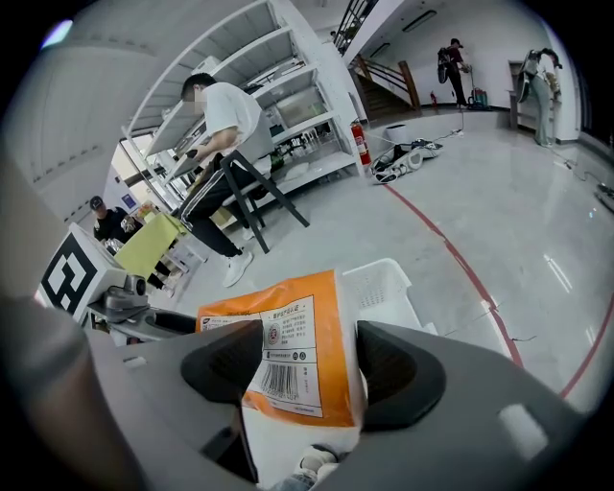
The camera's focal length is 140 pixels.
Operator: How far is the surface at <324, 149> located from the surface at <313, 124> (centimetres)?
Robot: 69.9cm
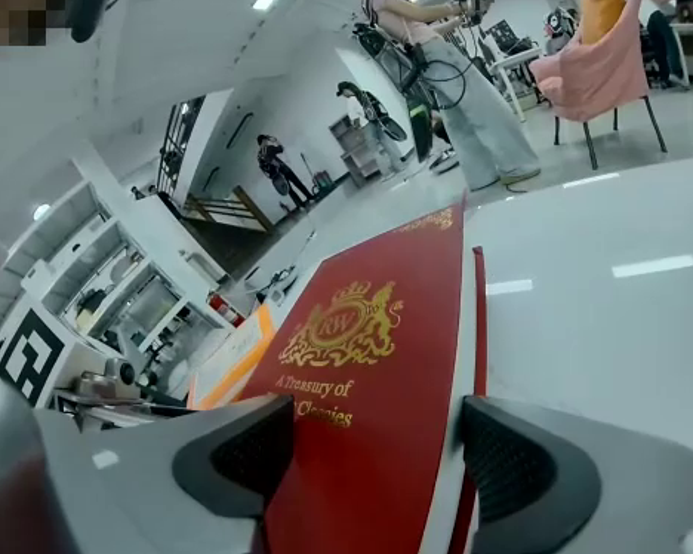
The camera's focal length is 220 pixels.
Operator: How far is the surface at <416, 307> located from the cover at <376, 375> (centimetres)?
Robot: 3.8cm
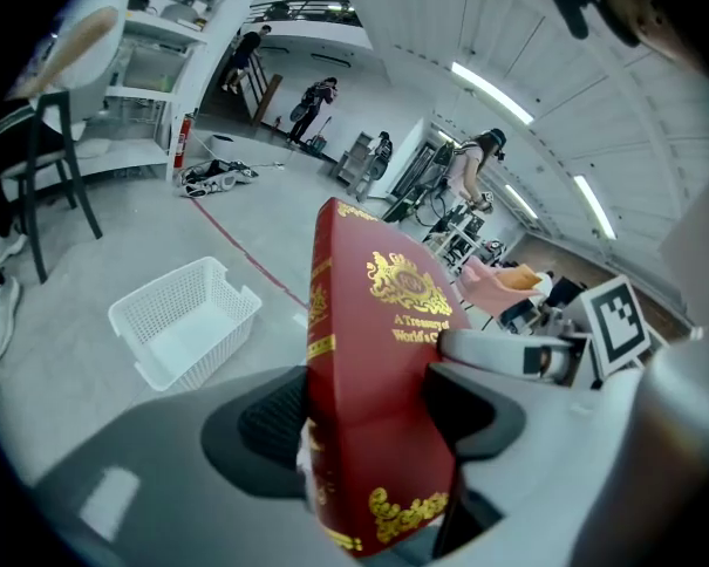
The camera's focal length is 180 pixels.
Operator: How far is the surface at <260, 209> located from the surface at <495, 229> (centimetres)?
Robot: 597.9cm
